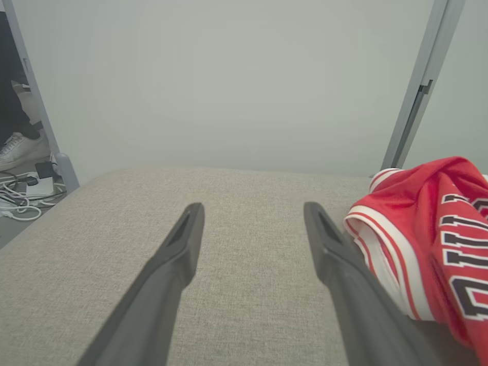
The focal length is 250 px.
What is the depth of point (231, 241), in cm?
27.5
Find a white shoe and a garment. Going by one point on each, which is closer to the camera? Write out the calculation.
White shoe: pixel (23, 149), depth ~ 122.4 cm
Garment: pixel (450, 241), depth ~ 16.7 cm
Compare the depths: 16.7 < 122.4
Closer to the camera: garment
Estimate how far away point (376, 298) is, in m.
0.062
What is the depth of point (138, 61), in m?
0.617
